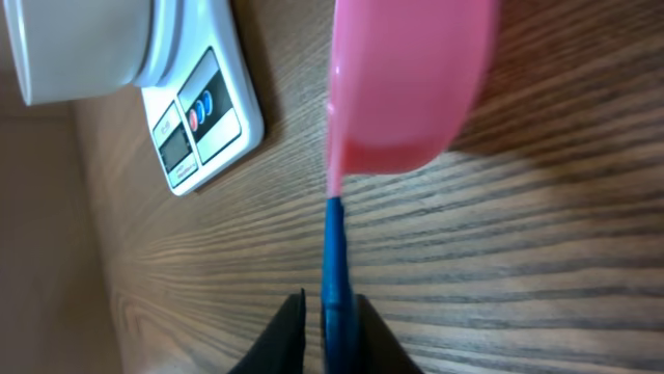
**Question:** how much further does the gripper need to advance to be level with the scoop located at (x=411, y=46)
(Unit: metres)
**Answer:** 0.030 m.

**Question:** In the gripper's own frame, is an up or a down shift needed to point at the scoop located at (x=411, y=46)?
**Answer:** Up.

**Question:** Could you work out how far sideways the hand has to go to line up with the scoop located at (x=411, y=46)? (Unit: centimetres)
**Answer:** Right: 2.3 cm.

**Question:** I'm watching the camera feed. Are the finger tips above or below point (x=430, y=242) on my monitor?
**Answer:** Below.

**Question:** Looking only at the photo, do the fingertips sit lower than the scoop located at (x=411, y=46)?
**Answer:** Yes.

